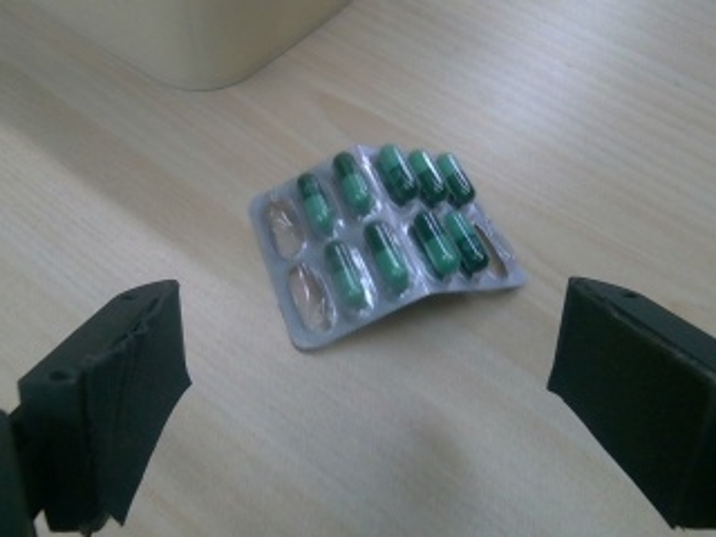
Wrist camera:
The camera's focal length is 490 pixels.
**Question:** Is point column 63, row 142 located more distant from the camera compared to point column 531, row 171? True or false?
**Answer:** False

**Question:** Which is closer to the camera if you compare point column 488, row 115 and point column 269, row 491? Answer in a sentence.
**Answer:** Looking at point column 488, row 115 and point column 269, row 491, the camera sits closer to point column 269, row 491.

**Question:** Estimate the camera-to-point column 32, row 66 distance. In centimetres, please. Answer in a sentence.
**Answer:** Relative to the camera, point column 32, row 66 sits at a depth of 17.6 centimeters.

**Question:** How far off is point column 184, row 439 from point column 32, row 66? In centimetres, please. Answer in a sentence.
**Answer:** Point column 32, row 66 and point column 184, row 439 sit about 15.4 centimeters from each other.

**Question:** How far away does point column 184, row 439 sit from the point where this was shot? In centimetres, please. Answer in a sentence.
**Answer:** The camera sees point column 184, row 439 at a depth of 12.3 centimeters.

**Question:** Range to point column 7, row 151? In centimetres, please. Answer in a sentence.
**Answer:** The range from the camera to point column 7, row 151 is 15.7 centimeters.

